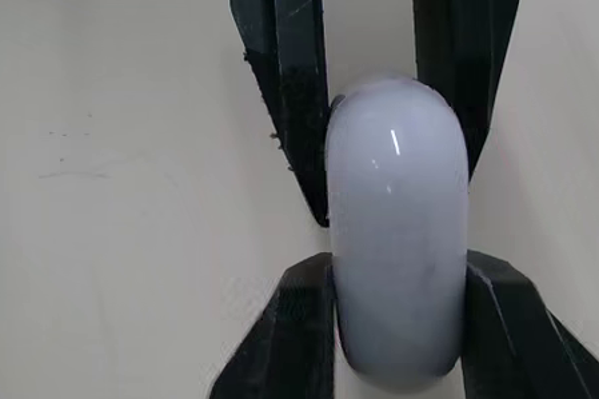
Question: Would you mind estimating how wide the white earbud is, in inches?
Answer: roughly 0.8 inches

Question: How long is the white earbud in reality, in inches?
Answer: close to 1.9 inches

